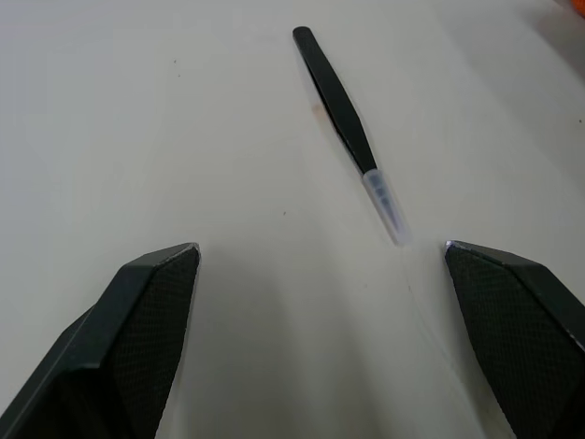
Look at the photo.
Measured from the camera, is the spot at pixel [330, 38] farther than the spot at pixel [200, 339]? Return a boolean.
True
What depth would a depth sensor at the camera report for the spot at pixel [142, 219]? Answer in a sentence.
Seen from the camera, the spot at pixel [142, 219] lies at a depth of 0.111m.
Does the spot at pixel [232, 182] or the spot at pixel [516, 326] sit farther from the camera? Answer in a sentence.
When the spot at pixel [232, 182] and the spot at pixel [516, 326] are compared by camera distance, the farther is the spot at pixel [232, 182].
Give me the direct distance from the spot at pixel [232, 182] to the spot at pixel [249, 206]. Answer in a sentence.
As the crow flies, the spot at pixel [232, 182] to the spot at pixel [249, 206] is 0.011m.
